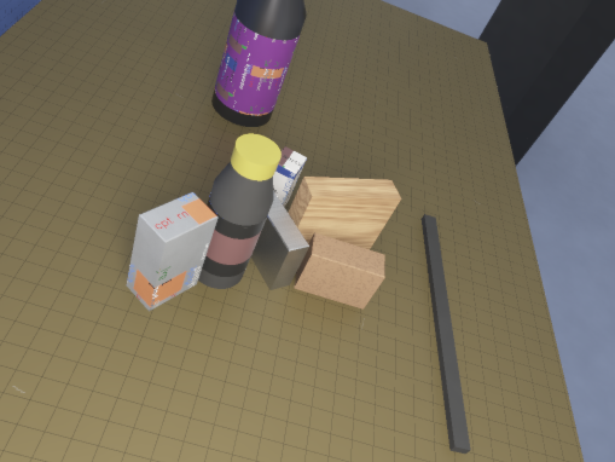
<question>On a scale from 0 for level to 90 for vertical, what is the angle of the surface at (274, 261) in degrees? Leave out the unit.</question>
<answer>90</answer>
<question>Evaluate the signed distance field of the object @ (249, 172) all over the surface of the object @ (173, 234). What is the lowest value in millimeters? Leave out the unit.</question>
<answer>4</answer>
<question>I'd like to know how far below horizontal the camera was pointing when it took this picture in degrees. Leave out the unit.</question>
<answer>43</answer>
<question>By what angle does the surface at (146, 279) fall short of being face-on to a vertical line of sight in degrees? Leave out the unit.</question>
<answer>90</answer>
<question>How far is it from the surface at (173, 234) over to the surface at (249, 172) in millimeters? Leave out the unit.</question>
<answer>61</answer>
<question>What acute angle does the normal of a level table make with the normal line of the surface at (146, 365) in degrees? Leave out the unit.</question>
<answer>0</answer>
